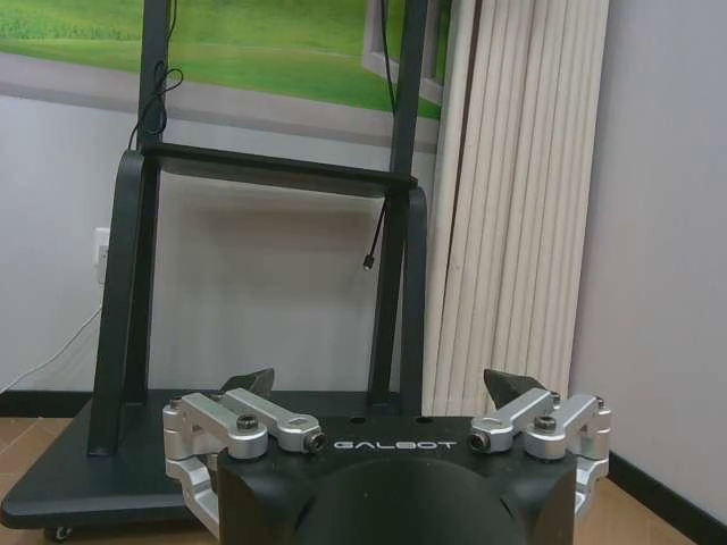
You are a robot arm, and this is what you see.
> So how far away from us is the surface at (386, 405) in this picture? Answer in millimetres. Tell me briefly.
Roughly 1028 millimeters from the viewpoint.
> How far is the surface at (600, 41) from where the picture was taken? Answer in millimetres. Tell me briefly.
Around 1024 millimeters.
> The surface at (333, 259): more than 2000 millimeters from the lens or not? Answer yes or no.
no
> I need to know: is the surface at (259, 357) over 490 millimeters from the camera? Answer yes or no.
yes
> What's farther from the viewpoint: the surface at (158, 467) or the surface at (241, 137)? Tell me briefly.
The surface at (241, 137).
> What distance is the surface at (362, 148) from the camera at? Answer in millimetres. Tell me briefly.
Maybe 1089 millimeters.
